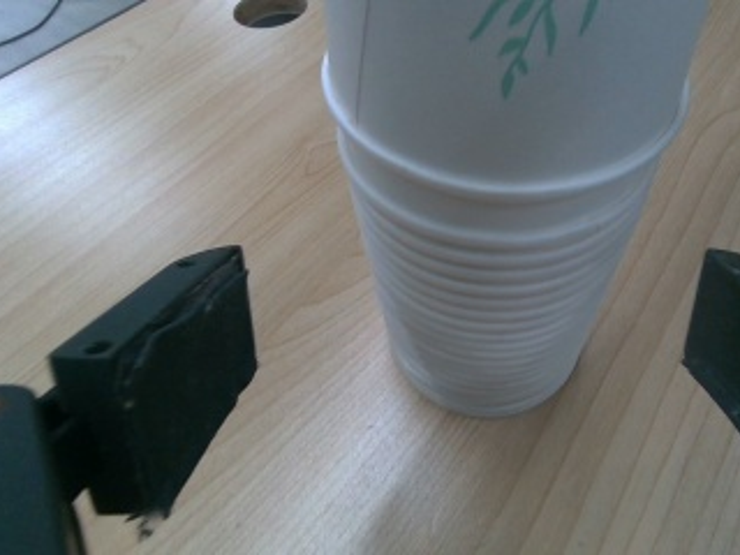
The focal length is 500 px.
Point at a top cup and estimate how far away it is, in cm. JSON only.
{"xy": [509, 91], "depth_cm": 7.2}
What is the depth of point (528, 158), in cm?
8.1
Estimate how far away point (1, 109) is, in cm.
28.0
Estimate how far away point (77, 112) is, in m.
0.277
